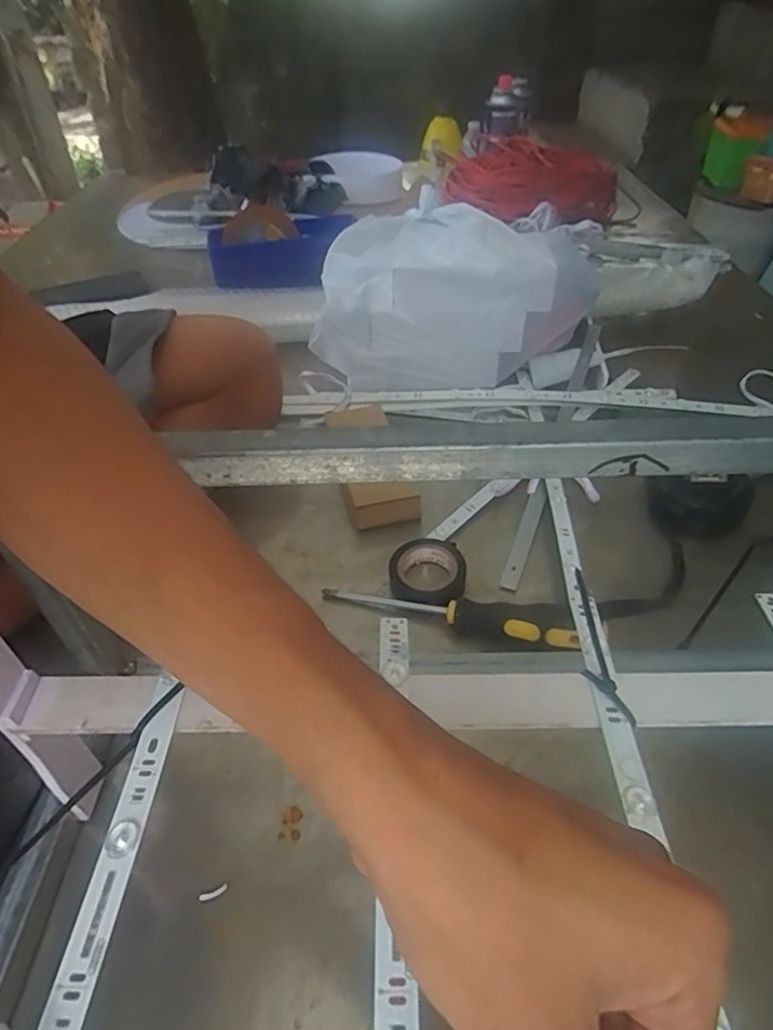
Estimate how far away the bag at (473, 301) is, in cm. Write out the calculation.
Endpoints: (321, 285), (598, 285)
True size ~ 30.7 cm
Size in the image = 598 - 321 = 277 px
Focal length ~ 610 px
Distance from the camera = focal length * true size / size in the image = 610 * 30.7 / 277 = 67.6 cm
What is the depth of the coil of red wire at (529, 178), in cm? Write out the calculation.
Endpoints: (445, 177), (617, 181)
True size ~ 30.8 cm
Size in the image = sqrt((617 - 445)**2 + (181 - 177)**2) = 172 px
Distance from the camera = focal length * true size / size in the image = 610 * 30.8 / 172 = 109.2 cm
